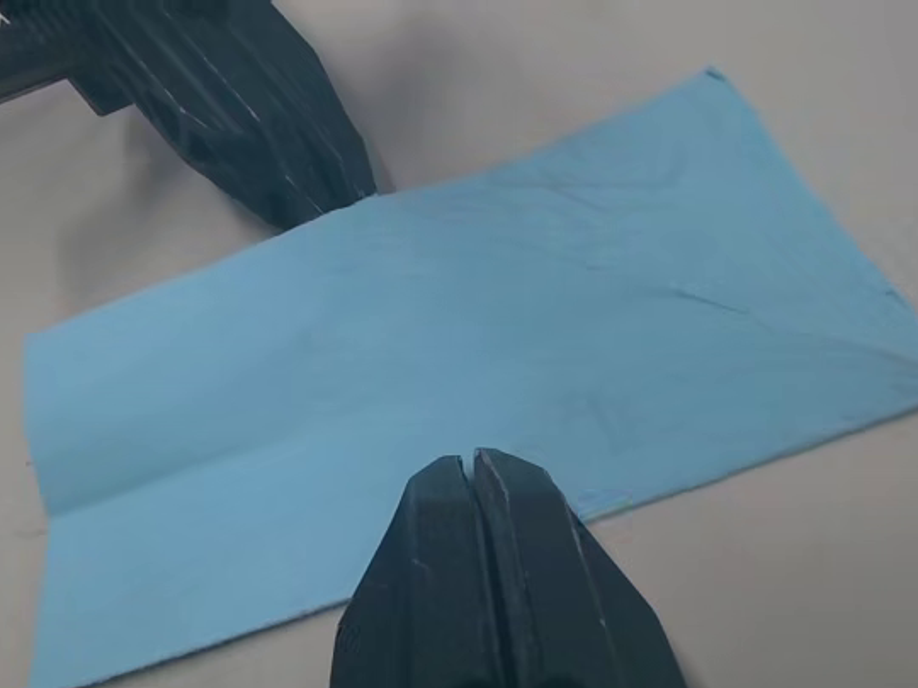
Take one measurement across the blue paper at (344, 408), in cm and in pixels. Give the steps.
Actual size ≈ 14.7 cm
Endpoints: (50, 515), (840, 230)
Size in pixels = √((840 − 50)² + (515 − 230)²) = 840 px
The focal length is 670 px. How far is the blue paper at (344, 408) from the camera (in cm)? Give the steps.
Depth = focal length × actual size ÷ size in pixels = 670 × 14.7 ÷ 840 = 11.7 cm
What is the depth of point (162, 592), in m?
0.106
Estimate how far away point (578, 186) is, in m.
0.129
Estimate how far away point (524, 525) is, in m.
0.072
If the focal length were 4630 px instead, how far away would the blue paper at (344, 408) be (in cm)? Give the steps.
Depth = focal length × actual size ÷ size in pixels = 4630 × 14.7 ÷ 840 = 81.0 cm
